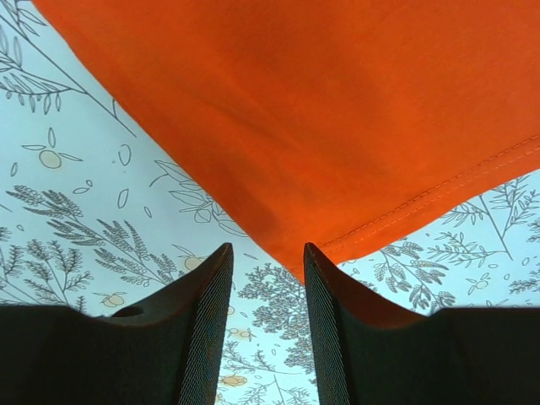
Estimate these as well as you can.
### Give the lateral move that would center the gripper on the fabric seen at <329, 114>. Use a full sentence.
Laterally, the fabric seen at <329, 114> lies away from the gripper tips by 0.026 meters right.

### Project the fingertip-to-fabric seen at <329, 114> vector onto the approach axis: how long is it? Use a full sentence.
The along-axis distance from the fingertips to the fabric seen at <329, 114> works out to 0.038 meters.

